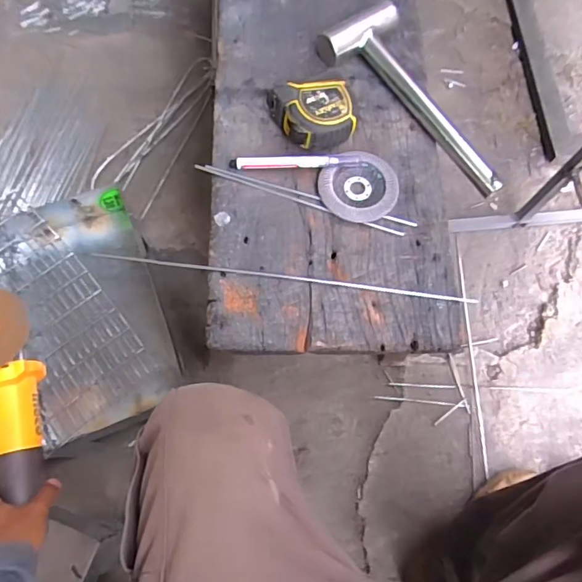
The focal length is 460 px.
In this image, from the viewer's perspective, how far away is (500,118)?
101.2 cm

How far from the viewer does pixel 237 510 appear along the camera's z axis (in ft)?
1.05

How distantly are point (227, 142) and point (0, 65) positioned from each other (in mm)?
842

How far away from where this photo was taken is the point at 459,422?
80.8 cm

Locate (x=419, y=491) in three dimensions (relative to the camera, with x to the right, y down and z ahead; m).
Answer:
(0.214, 0.333, 0.768)

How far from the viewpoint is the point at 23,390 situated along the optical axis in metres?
0.58

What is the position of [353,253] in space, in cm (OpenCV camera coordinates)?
(6.3, -3.8, 46.7)

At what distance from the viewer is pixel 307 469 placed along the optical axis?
776mm

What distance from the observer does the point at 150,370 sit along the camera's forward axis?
645 mm

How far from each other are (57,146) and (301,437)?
76.5cm

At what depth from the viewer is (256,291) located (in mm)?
447

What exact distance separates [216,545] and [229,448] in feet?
0.20

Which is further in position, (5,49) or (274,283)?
(5,49)

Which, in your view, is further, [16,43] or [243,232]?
[16,43]

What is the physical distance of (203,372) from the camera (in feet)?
2.64

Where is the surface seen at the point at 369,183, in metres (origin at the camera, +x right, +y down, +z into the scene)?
(0.084, -0.114, 0.490)

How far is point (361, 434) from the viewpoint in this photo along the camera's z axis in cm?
79.1

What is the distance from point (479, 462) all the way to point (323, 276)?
53.1cm

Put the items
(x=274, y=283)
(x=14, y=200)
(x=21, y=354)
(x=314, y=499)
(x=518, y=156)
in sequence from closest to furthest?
(x=274, y=283), (x=21, y=354), (x=314, y=499), (x=14, y=200), (x=518, y=156)

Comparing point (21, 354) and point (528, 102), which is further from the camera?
point (528, 102)

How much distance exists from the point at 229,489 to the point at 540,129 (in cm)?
101.0

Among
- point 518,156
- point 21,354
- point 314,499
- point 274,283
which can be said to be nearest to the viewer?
point 274,283

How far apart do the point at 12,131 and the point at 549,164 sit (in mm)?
1127
